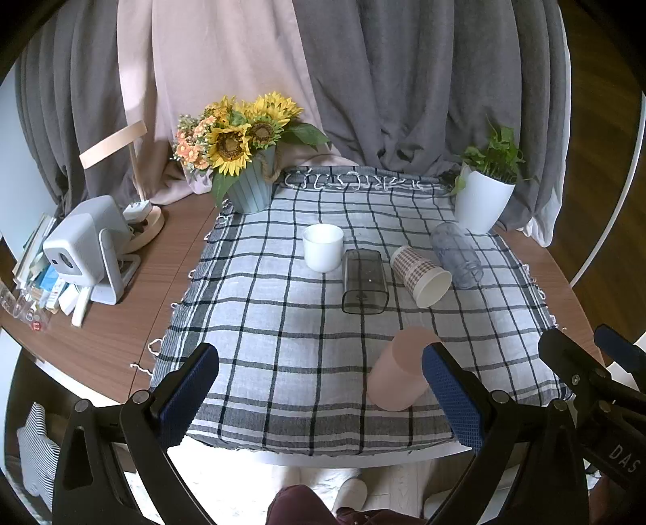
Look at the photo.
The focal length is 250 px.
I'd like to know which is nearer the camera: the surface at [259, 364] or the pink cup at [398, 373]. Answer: the pink cup at [398, 373]
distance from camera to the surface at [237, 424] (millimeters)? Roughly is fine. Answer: 254 millimeters
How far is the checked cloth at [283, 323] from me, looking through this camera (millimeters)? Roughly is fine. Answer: 359 millimeters
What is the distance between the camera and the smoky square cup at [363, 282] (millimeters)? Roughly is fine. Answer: 344 millimeters
